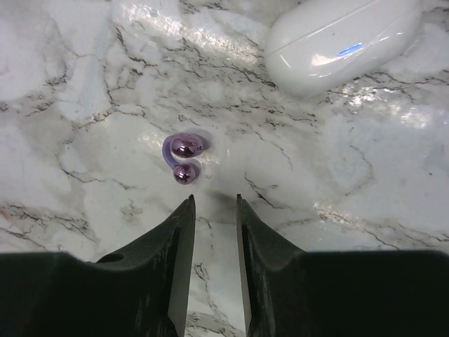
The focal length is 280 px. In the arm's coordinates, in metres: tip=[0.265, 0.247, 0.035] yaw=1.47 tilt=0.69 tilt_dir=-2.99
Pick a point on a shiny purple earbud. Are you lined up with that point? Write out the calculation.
Shiny purple earbud: pixel (186, 145)
Spot straight below the gripper: (222, 195)
Error right in the image ≈ -0.019 m
Error up in the image ≈ 0.031 m
Image right, in the arm's axes = (cos(yaw), sin(yaw)) = (cos(1.47), sin(1.47)) = (0.101, 0.995)
Image up, in the arm's axes = (-sin(yaw), cos(yaw)) = (-0.995, 0.101)
Move = error right × image right + error up × image up = -0.019 × (0.101, 0.995) + 0.031 × (-0.995, 0.101) = (-0.033, -0.016) m
New position = tip + move = (0.265, 0.247) + (-0.033, -0.016) = (0.232, 0.231) m
Distance to move = √((-0.033)² + (-0.016)²) = 0.037 m
Lined up (within 0.02 m)? 0.037 ≥ 0.02, so no
